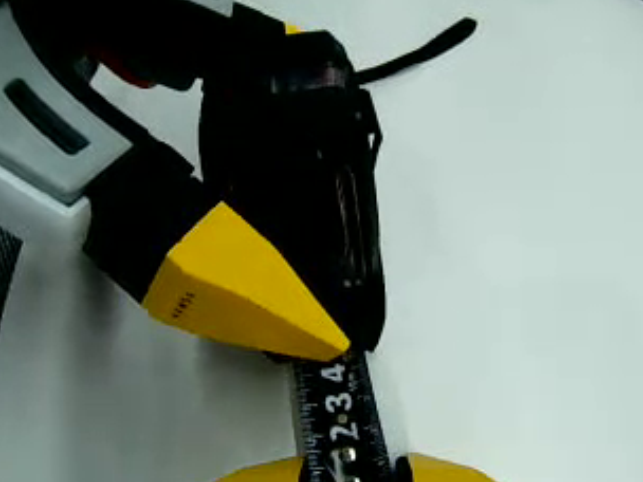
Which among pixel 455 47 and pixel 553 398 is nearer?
pixel 553 398

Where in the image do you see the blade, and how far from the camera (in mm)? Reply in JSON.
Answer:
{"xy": [337, 428], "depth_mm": 110}

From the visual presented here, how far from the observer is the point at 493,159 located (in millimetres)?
196

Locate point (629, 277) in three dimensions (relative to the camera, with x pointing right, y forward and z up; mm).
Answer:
(123, 150, -16)

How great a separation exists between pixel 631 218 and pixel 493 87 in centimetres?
10.6

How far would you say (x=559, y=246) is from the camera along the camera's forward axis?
164mm

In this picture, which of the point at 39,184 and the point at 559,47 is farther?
the point at 559,47

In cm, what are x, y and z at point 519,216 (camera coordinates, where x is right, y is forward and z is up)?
(8.3, 17.5, 1.0)

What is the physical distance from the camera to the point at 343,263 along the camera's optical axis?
0.402 ft

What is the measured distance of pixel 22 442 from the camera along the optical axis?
0.14 meters

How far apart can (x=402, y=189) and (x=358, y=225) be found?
0.08m

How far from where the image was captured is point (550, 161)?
7.48 inches

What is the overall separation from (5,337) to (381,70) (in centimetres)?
25.1

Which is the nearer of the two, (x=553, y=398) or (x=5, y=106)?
(x=5, y=106)

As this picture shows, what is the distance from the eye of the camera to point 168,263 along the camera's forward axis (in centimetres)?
9.6

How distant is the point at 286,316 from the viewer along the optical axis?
105mm

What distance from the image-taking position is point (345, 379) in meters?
0.12

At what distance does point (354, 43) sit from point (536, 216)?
0.17 m
